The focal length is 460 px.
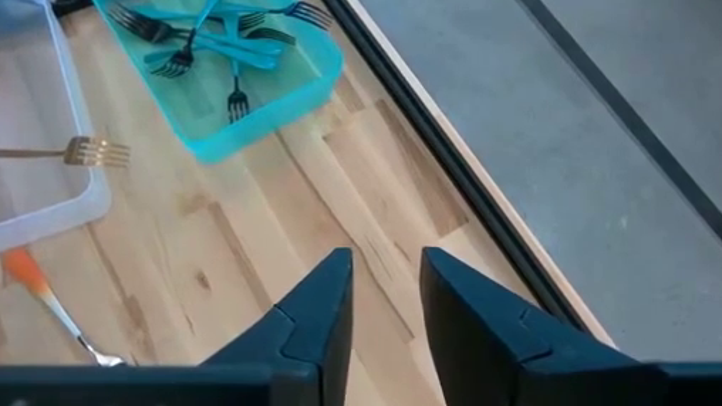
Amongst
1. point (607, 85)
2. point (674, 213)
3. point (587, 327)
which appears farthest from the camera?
point (607, 85)

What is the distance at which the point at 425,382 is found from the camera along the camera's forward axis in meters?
0.44

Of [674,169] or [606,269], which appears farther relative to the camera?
[674,169]

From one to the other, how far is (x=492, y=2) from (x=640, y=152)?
76.4 centimetres

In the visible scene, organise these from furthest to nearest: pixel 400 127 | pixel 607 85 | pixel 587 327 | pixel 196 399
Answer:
pixel 607 85
pixel 400 127
pixel 587 327
pixel 196 399

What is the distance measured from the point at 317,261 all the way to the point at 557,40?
1609 millimetres

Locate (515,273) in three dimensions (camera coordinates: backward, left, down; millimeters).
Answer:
(-485, -159, 73)

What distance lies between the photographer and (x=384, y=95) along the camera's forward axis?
54.2 centimetres

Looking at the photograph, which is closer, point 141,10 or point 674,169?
point 141,10

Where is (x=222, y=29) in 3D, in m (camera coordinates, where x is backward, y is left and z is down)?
(-0.546, 0.166, -0.209)

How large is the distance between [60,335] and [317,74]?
1.218 feet

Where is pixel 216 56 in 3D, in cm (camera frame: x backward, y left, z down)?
(-53.4, 16.9, -17.2)

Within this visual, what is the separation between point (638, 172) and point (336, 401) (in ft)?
5.74

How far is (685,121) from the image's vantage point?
163.9 centimetres

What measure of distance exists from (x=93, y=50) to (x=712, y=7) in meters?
2.25

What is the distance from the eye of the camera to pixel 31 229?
0.41 metres

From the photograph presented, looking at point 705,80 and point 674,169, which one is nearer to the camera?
point 674,169

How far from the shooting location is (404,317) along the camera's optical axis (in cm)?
45.8

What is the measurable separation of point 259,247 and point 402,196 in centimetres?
16.0

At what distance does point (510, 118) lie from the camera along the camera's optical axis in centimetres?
157.5

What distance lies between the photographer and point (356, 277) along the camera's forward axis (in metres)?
0.47

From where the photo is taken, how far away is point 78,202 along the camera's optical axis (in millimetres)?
402

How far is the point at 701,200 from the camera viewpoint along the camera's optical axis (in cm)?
153.6
